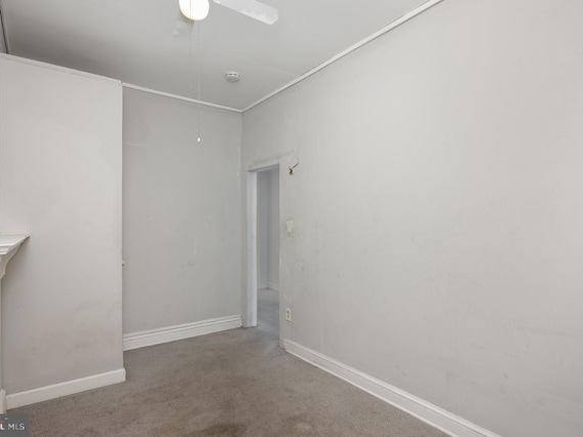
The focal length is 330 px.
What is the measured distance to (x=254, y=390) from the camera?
2504mm

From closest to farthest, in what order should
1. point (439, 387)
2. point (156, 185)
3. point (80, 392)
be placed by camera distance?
point (439, 387) → point (80, 392) → point (156, 185)

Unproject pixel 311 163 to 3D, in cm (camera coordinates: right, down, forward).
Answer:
(18, -50, 303)

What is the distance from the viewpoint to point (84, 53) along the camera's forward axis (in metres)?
2.72

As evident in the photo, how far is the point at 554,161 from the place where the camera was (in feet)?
5.29

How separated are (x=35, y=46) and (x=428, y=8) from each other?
297 cm

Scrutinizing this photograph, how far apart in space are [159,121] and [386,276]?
2807 mm

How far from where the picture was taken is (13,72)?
2261 millimetres

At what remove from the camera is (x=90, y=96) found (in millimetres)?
2540

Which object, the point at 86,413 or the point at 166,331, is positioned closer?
the point at 86,413

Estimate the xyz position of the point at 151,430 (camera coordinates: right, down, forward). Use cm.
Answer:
(-87, 131, 202)

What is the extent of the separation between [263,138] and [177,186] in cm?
110

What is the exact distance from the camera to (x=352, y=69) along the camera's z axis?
2.64m

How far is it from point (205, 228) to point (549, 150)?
3201mm

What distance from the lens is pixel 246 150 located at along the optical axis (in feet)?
13.1

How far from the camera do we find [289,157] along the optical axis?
3270 mm

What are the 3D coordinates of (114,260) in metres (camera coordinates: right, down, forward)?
(-1.45, 0.34, 2.67)

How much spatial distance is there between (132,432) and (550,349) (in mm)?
2360

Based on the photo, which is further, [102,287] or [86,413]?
[102,287]

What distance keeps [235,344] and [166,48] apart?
9.30 feet

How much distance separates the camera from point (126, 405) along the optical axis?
2.31 m

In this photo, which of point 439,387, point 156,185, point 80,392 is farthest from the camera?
point 156,185
